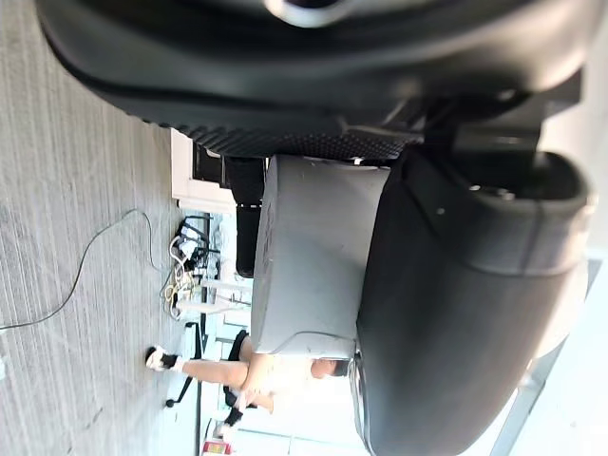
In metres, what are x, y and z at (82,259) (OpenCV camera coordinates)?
(-0.888, 0.070, 1.062)

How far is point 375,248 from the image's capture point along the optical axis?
0.212 ft

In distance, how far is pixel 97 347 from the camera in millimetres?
1202

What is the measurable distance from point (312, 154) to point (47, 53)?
46.82 inches

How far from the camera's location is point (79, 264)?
1.049 m

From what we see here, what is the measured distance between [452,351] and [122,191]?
58.38 inches

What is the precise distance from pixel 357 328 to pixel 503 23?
6.5 centimetres

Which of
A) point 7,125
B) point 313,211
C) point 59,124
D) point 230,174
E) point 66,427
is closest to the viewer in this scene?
point 313,211

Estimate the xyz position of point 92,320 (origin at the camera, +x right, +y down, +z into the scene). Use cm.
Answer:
(-92.2, 32.6, 115.3)

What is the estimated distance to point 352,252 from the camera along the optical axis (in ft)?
0.243

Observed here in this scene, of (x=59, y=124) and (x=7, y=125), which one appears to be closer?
(x=7, y=125)

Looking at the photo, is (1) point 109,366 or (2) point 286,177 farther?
(1) point 109,366

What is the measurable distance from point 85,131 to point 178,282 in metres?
1.081

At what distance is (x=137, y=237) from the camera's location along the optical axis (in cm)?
137.4

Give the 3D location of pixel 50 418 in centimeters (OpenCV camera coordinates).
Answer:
(-97.0, 64.5, 99.6)

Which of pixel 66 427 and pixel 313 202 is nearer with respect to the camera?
pixel 313 202

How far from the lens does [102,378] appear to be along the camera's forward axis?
49.61 inches

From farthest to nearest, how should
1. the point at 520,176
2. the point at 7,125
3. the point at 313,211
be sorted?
the point at 7,125 > the point at 313,211 > the point at 520,176

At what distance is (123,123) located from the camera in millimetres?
1177

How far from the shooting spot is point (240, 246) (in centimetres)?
14.1

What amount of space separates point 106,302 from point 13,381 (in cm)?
42.4

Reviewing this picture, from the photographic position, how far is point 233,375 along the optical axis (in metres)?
1.717

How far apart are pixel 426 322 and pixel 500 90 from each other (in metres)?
0.039
